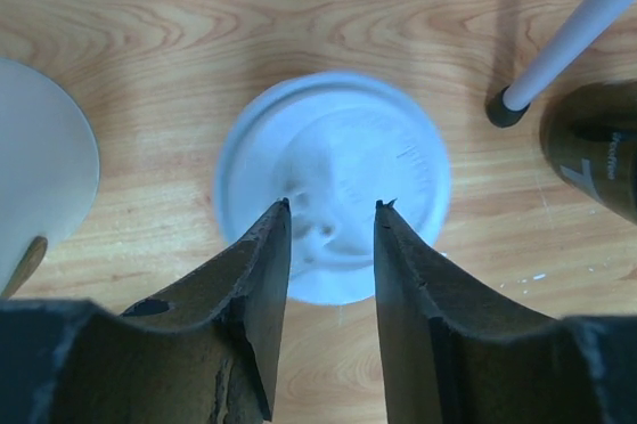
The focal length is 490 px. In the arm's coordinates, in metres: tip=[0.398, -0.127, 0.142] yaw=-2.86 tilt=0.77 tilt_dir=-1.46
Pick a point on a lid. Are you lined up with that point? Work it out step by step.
Lid: pixel (335, 162)
Going straight down, the gripper lands at: (321, 196)
Gap right in the picture ~ 0.005 m
Gap up in the picture ~ 0.011 m
Picture right, in the arm's axes = (cos(yaw), sin(yaw)) = (cos(-2.86), sin(-2.86)) = (-0.961, -0.278)
Picture up, in the arm's axes = (-sin(yaw), cos(yaw)) = (0.278, -0.961)
Move = gap right * picture right + gap up * picture up = 0.005 * (-0.961, -0.278) + 0.011 * (0.278, -0.961) = (-0.002, -0.012) m
Goal = tip + move = (0.398, -0.127) + (-0.002, -0.012) = (0.396, -0.139) m
Length of the move = sqrt((-0.002)**2 + (-0.012)**2) = 0.012 m
Lined up (within 0.02 m)? 0.012 < 0.02, so yes
